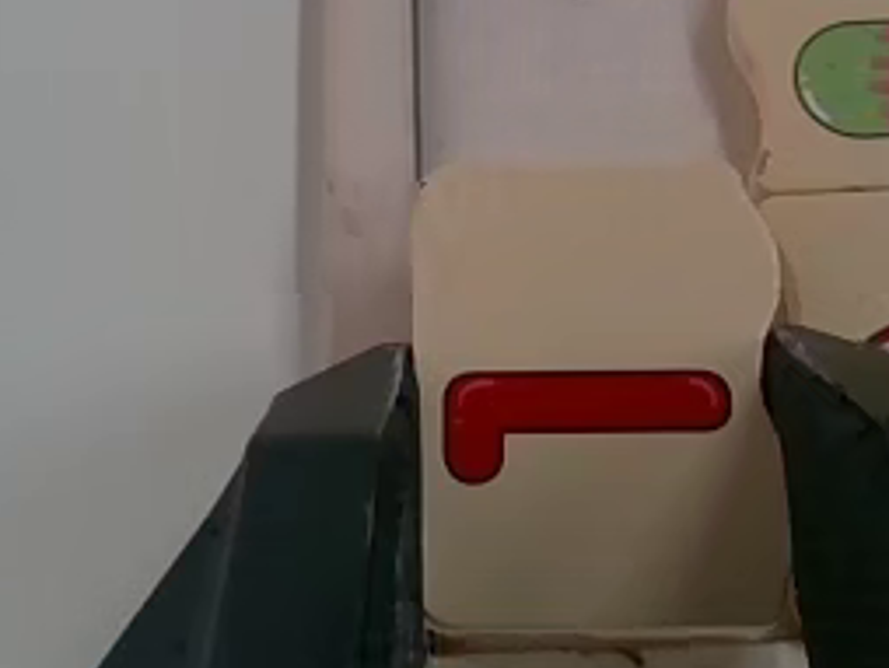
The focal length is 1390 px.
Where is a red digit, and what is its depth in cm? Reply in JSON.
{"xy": [484, 403], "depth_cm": 10.4}
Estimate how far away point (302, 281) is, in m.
0.12
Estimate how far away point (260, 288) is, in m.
0.12
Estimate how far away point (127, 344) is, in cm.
11.5
